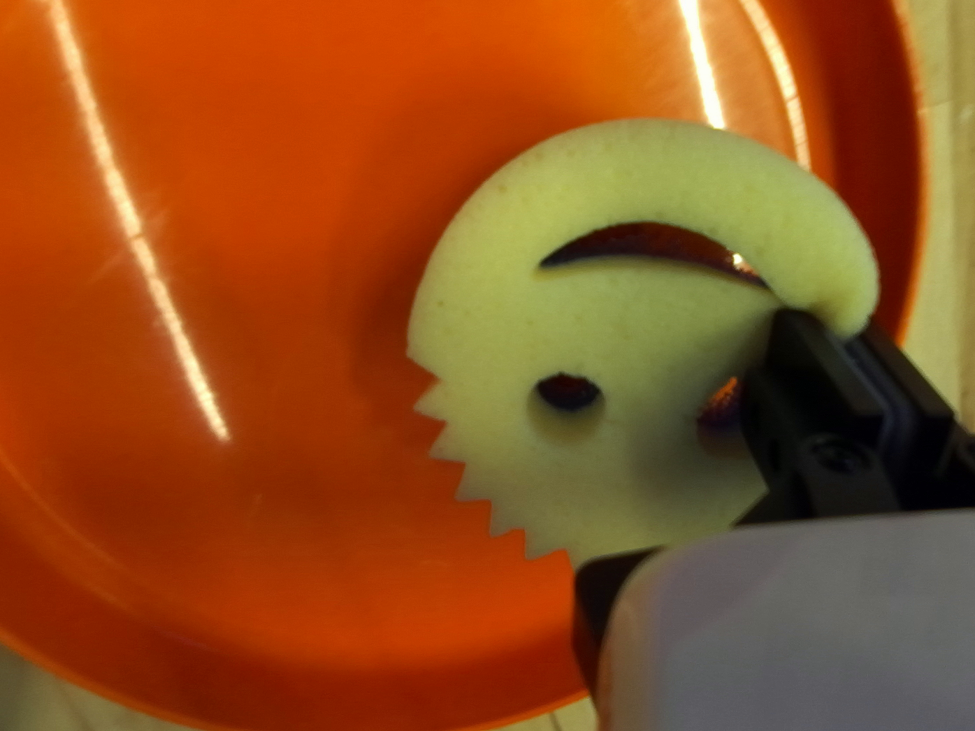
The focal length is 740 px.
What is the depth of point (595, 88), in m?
0.18
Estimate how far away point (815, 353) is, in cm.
13.1
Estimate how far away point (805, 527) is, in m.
0.08
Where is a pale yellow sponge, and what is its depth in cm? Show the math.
Position in the image: (647, 320)
Edges: (501, 532), (741, 135)
Size in the image = sqrt((741 - 501)**2 + (532 - 135)**2) = 464 px
True size ~ 10.1 cm
Distance from the camera = focal length * true size / size in the image = 740 * 10.1 / 464 = 16.1 cm
